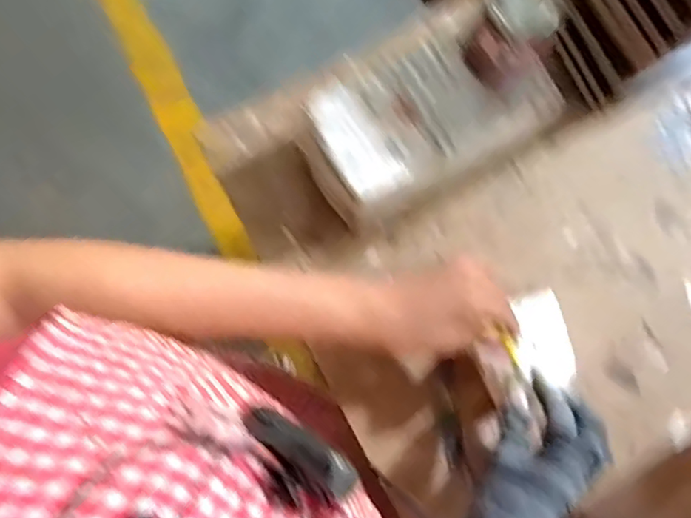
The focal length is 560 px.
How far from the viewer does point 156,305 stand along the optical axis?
359mm

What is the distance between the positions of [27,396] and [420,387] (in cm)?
40.1

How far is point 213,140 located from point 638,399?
0.503m

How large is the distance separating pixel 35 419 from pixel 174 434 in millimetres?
49

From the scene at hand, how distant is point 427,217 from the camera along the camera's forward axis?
58.3 centimetres

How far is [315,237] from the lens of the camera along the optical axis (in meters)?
0.573

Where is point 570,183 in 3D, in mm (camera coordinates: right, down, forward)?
(244, -82, 609)

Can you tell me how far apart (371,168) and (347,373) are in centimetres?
20.5

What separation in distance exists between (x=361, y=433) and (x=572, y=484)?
20.2 cm

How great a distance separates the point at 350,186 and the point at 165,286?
0.621 feet

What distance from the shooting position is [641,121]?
633 millimetres

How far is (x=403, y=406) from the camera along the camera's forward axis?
1.810ft

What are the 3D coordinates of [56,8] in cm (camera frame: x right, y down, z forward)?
(-93.6, -81.1, 181.9)

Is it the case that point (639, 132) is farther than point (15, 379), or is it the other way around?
point (639, 132)

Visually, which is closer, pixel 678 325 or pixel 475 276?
pixel 475 276

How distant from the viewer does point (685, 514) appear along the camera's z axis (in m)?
0.428

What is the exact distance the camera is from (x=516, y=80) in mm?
497

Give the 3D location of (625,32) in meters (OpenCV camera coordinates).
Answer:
(0.268, -0.217, 0.538)

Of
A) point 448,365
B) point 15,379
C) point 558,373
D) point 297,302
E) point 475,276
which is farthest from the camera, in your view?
point 448,365

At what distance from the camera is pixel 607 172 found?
619 millimetres

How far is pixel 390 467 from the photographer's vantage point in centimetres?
53.8

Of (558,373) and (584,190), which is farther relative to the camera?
(584,190)

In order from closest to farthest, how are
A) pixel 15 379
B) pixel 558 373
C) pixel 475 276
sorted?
pixel 15 379 < pixel 475 276 < pixel 558 373
